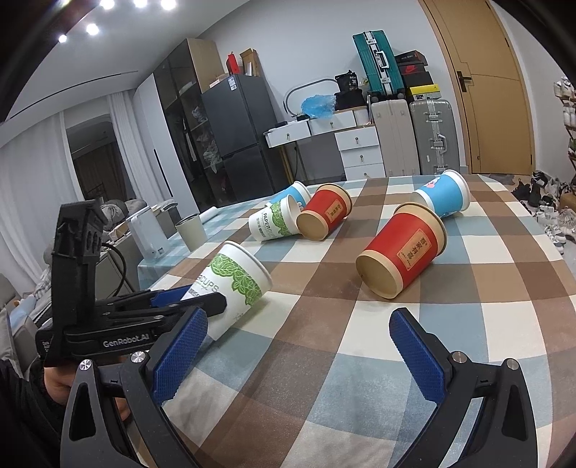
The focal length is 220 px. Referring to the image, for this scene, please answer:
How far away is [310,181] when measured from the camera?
3057 mm

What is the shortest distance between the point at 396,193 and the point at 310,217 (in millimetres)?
258

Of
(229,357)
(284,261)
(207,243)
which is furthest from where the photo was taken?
(207,243)

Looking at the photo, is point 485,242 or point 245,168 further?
point 245,168

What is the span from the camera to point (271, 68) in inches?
91.19

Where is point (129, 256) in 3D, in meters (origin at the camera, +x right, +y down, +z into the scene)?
(-0.909, 0.044, 0.943)

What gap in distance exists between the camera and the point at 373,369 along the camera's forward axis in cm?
15.3

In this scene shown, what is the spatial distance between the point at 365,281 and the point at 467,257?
145 mm

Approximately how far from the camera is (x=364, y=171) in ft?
6.952

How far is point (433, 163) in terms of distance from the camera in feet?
5.736

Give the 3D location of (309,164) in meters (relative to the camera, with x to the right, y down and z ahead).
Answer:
(0.176, -1.172, 2.937)

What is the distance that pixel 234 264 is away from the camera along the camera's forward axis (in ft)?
0.673

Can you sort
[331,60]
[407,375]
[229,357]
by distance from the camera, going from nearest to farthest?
[407,375], [229,357], [331,60]

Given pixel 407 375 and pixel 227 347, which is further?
pixel 227 347

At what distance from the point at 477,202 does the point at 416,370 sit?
431 millimetres

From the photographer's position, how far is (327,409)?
132mm

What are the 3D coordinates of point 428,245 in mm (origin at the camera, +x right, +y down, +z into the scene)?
(135, -3, 197)

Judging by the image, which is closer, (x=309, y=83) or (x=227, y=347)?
(x=227, y=347)

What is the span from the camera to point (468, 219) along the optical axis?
292 mm

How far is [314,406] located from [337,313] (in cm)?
10.4

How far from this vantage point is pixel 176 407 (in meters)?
0.150

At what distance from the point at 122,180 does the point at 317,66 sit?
13.713 feet

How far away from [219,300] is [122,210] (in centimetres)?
204.5
